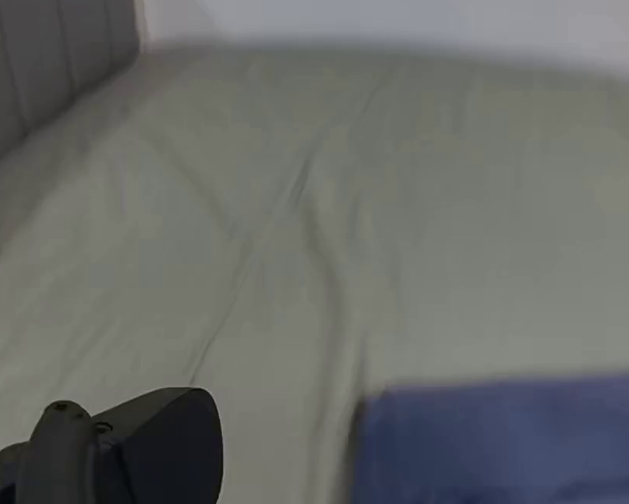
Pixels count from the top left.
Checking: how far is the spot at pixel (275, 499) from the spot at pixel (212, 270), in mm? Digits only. 239
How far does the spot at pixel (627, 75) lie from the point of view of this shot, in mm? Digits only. 884
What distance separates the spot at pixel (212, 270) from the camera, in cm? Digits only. 45.6
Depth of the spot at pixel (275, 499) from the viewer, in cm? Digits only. 28.9
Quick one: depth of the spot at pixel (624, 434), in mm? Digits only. 275
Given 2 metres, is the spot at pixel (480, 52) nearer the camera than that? Yes.
